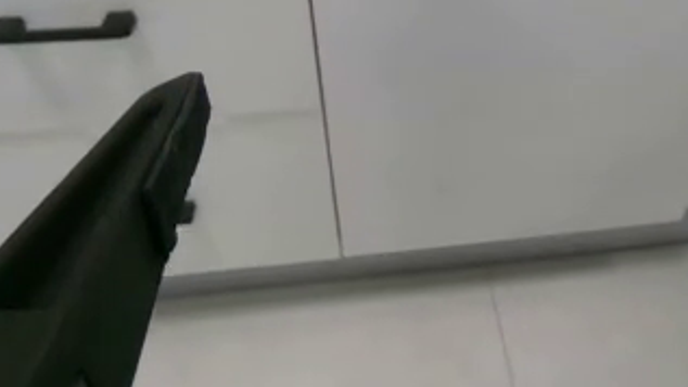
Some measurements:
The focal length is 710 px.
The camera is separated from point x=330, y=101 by 59.8 centimetres.
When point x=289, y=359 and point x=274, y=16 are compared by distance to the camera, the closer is point x=274, y=16.
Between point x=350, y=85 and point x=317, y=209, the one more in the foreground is point x=350, y=85.
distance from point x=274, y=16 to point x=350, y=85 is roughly 8.7 centimetres
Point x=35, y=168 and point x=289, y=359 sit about 31.6 centimetres from each other.
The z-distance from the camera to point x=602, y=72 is 59.0 centimetres.
